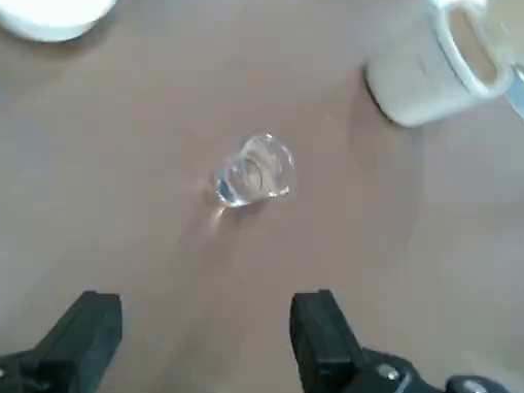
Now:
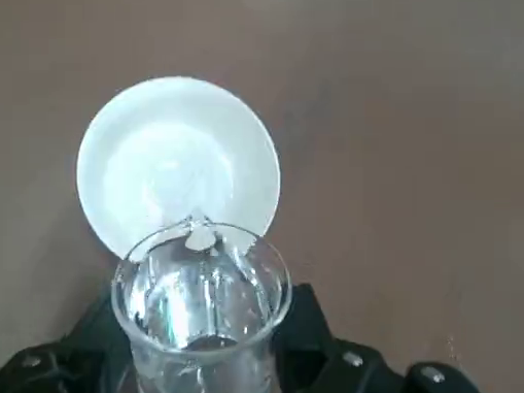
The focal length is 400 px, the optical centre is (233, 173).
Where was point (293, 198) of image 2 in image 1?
[133, 37]
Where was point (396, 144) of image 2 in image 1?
[221, 34]
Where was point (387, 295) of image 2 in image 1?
[189, 120]
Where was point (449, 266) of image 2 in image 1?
[242, 120]
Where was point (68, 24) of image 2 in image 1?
out of view
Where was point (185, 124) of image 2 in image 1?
out of view
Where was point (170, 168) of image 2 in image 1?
out of view
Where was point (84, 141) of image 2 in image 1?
out of view
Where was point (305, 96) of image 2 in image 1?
out of view
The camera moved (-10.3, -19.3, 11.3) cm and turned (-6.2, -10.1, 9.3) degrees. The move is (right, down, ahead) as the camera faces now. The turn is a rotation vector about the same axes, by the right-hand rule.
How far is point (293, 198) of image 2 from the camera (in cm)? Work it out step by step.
Same point in image 1: (133, 37)
Lens distortion: small
With the camera's turn undone = (133, 37) rotated by (6.2, 10.1, -9.3) degrees = (179, 5)
Shift in y = 5 − 198 = -193 px
Pixels from centre = 5 − 173 = -168 px
Depth = (focal length × move down − pixels from centre × move ahead) ÷ shift = (400 × (-19.3) − (-168) × 11.3) ÷ (-193) = (-7720 − (-1898.4)) ÷ (-193) = -5821.6 ÷ (-193) = 30.2 cm
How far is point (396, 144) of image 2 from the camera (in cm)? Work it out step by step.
Same point in image 1: (221, 34)
Lens distortion: small
With the camera's turn undone = (221, 34) rotated by (6.2, 10.1, -9.3) degrees = (265, -19)
Shift in y = -19 − 144 = -163 px
Pixels from centre = -19 − 173 = -192 px
Depth = (focal length × move down − pixels from centre × move ahead) ÷ shift = (400 × (-19.3) − (-192) × 11.3) ÷ (-163) = (-7720 − (-2169.6)) ÷ (-163) = -5550.4 ÷ (-163) = 34.1 cm
